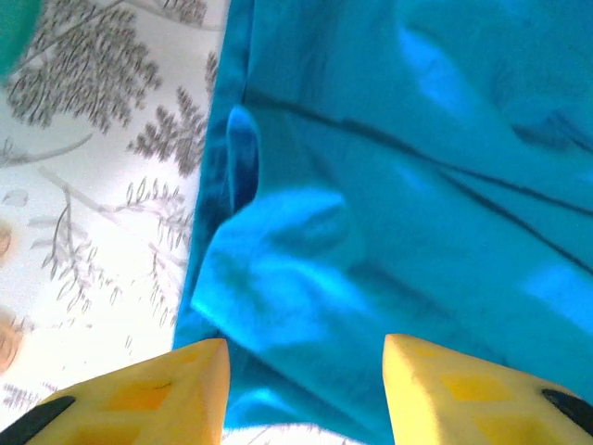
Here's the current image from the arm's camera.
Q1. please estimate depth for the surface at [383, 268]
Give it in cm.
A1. It's 21.0 centimeters away.

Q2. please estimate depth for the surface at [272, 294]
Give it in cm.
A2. It's 16.7 centimeters away.

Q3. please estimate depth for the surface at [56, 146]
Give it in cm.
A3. It's 13.6 centimeters away.

